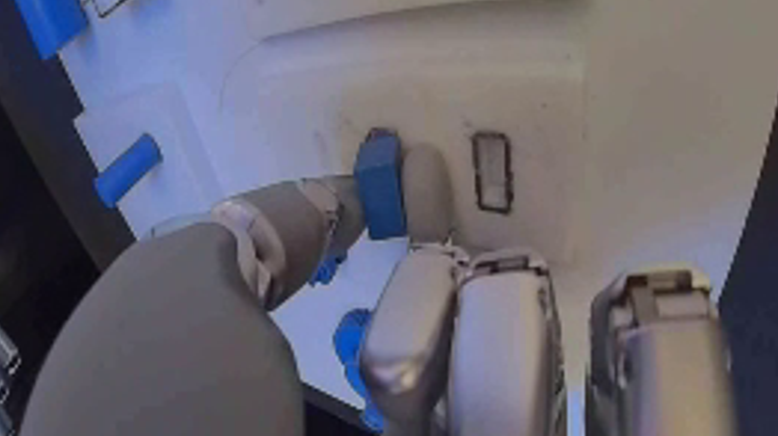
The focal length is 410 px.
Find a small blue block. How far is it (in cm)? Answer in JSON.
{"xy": [381, 185], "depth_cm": 12.5}
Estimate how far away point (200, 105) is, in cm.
17.7
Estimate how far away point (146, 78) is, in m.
0.18
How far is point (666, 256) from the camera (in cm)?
10.6
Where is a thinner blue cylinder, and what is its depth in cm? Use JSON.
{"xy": [144, 155], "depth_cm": 19.2}
